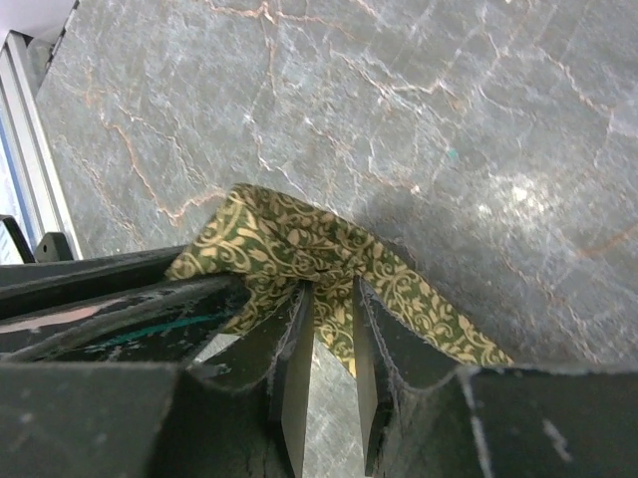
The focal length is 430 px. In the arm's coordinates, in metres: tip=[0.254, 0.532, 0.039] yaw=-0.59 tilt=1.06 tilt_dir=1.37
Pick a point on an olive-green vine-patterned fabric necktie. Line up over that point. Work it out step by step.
Olive-green vine-patterned fabric necktie: at (272, 239)
Spot straight below the gripper: (332, 288)
Gap right in the image ≈ 0.005 m, ignoring height (the point only appears left of the landing spot because of the viewpoint)
Gap up in the image ≈ 0.016 m
Image right, in the arm's axes = (cos(yaw), sin(yaw)) = (cos(-0.59), sin(-0.59)) = (0.831, -0.556)
Image up, in the arm's axes = (-sin(yaw), cos(yaw)) = (0.556, 0.831)
Move = gap right × image right + gap up × image up = 0.005 × (0.831, -0.556) + 0.016 × (0.556, 0.831) = (0.013, 0.011) m
Target = tip + move = (0.254, 0.532) + (0.013, 0.011) = (0.267, 0.543) m
Length of the move = √(0.013² + 0.011²) = 0.017 m
Lined up before the move (within 0.02 m)? 0.017 < 0.02, so yes
